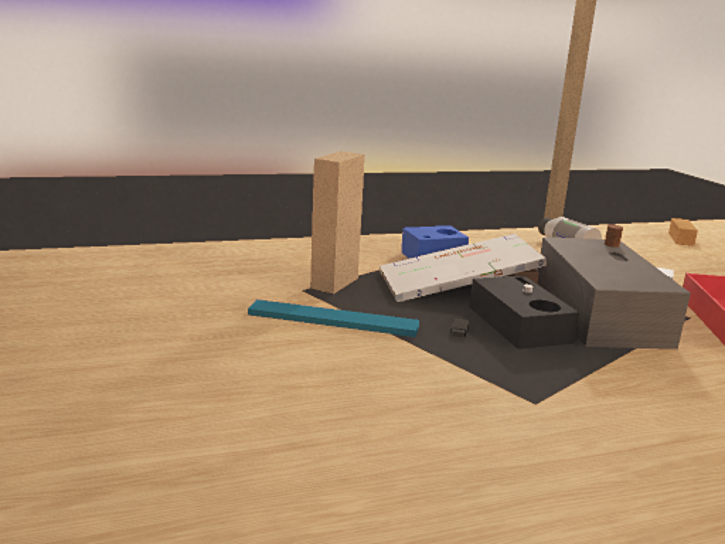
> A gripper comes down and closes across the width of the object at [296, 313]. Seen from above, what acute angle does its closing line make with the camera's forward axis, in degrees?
11 degrees
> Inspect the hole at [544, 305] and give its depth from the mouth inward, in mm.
12 mm
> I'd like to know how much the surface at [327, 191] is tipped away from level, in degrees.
90 degrees
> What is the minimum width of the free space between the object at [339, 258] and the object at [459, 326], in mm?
165 mm
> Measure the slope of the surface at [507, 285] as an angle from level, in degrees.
0 degrees
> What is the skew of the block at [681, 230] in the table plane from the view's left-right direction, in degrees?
77 degrees
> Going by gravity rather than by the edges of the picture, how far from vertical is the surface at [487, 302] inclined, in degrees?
1 degree
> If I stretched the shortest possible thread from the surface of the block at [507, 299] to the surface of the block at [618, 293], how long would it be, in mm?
11 mm
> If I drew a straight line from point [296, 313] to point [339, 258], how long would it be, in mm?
112 mm
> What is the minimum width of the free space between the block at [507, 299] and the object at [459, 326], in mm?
29 mm
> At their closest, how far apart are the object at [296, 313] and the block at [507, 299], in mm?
86 mm
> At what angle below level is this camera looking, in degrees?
20 degrees
